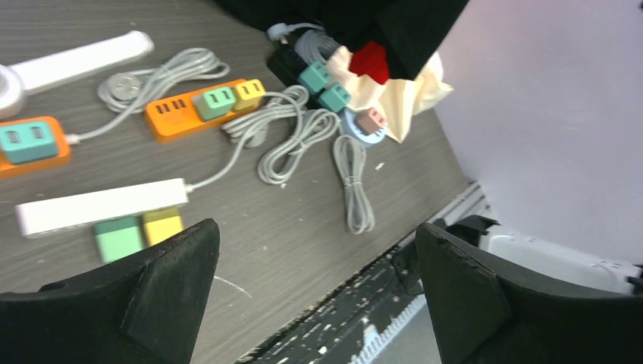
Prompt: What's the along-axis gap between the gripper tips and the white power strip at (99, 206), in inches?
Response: The fingertips would come level with the white power strip at (99, 206) after a forward move of 4.9 inches.

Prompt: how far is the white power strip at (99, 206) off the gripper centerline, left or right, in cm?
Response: The horizontal offset in the image from the tool tip to the white power strip at (99, 206) is 23.7 centimeters left.

